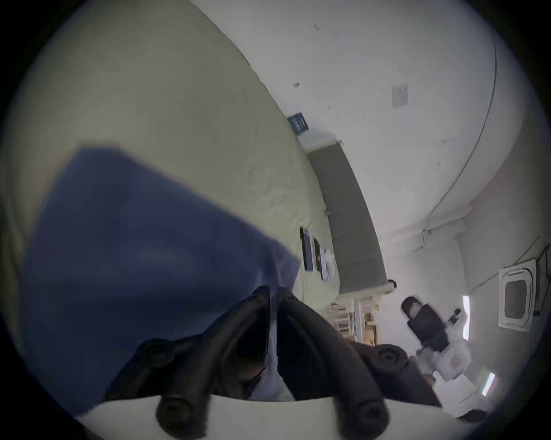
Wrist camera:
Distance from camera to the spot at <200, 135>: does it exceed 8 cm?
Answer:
Yes.
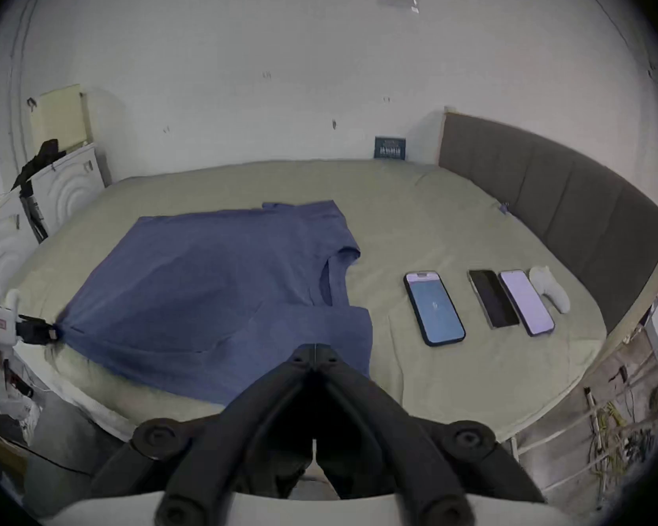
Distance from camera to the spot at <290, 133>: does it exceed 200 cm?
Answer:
No.
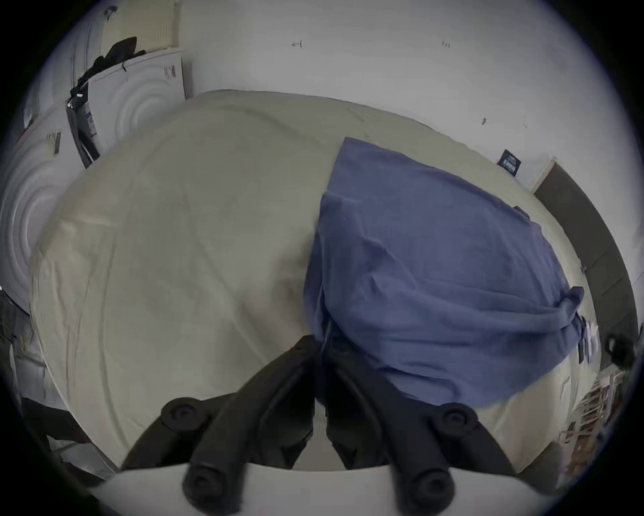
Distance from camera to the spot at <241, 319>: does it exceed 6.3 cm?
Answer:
Yes.
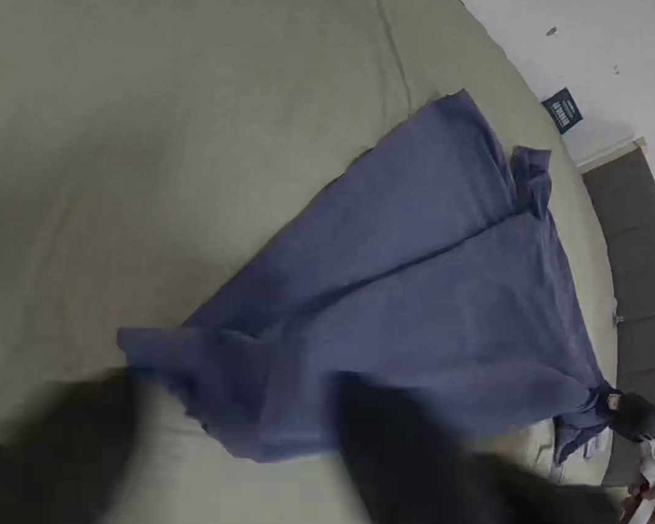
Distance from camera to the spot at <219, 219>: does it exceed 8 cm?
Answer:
Yes.
